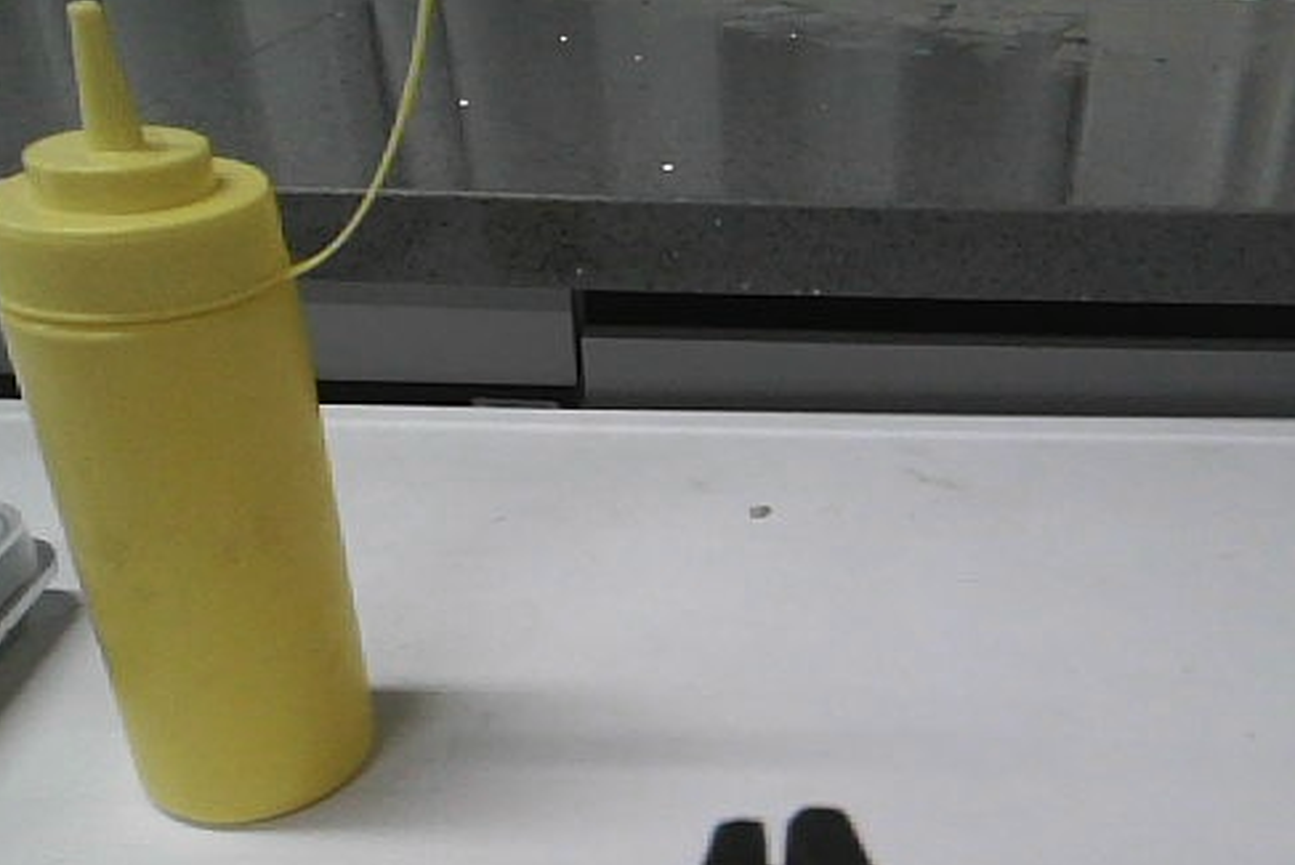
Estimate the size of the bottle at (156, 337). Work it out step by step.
Physical size ≈ 19.6 cm
Endpoints: (75, 3), (272, 815)
Apparent size = √((272 - 75)² + (815 - 3)²) = 836 px
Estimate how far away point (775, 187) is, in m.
0.55
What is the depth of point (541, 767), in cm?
37.3
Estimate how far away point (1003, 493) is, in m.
0.52
